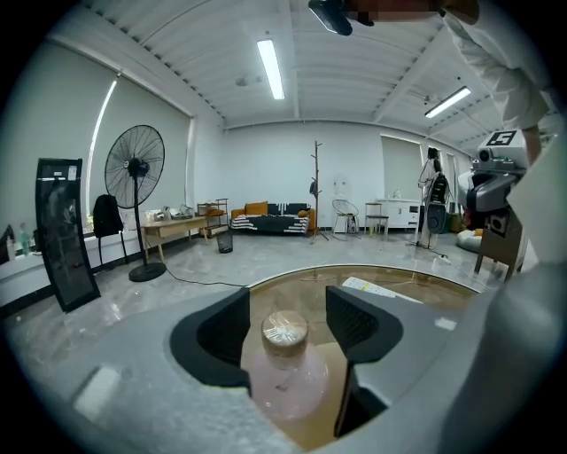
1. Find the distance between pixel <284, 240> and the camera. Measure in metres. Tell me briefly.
Maybe 2.32 m.
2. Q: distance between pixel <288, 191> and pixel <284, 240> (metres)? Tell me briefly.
About 1.30 m, straight-line.
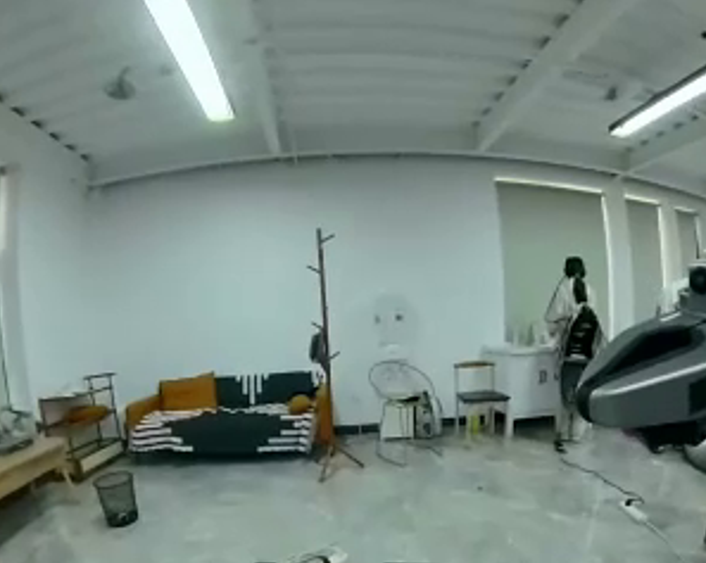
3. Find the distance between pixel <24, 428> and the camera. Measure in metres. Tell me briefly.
Maybe 1.83 m.
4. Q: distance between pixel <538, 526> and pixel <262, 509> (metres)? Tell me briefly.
About 1.53 m, straight-line.
